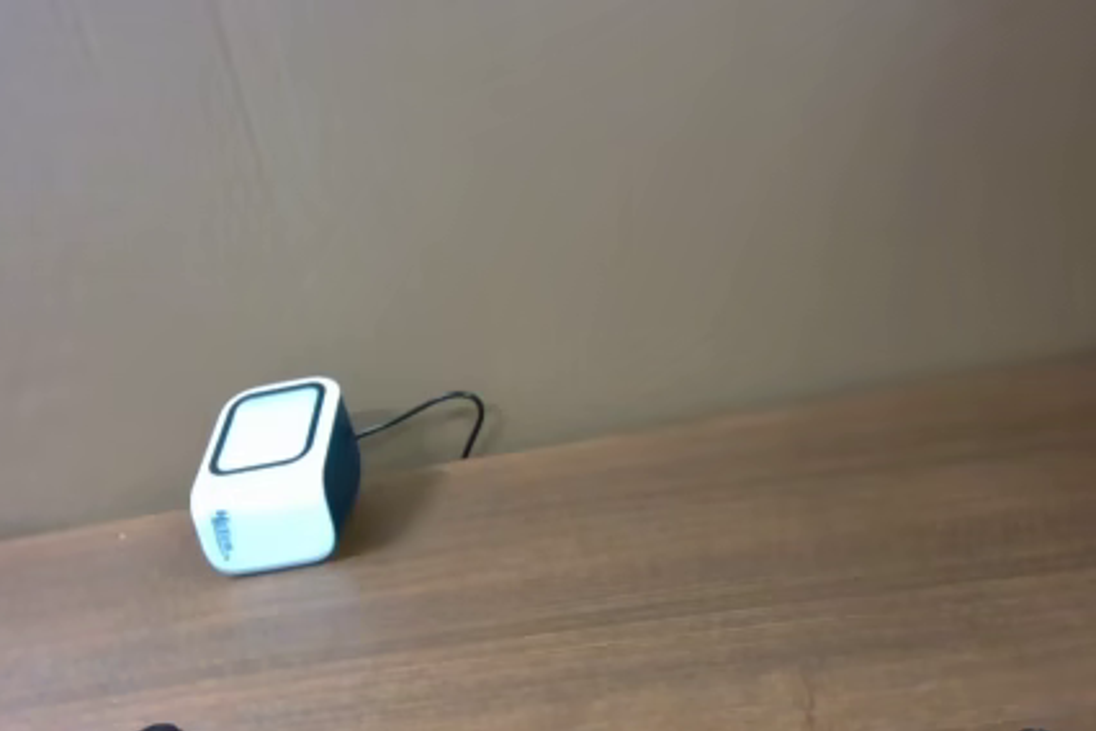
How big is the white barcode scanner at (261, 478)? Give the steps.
Physical size: about 10.7 cm
Edges: (190, 490), (358, 463)
Size in pixels = sqrt((358 - 190)^2 + (490 - 463)^2) = 170 px
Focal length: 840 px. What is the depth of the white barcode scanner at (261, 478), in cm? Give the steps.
Distance = focal length * physical size / size in pixels = 840 * 10.7 / 170 = 52.9 cm
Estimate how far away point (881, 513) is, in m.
0.472
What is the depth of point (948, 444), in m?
0.528
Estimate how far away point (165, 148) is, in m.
0.562
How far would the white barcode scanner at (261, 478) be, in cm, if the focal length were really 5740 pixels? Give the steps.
Distance = focal length * physical size / size in pixels = 5740 * 10.7 / 170 = 361.3 cm
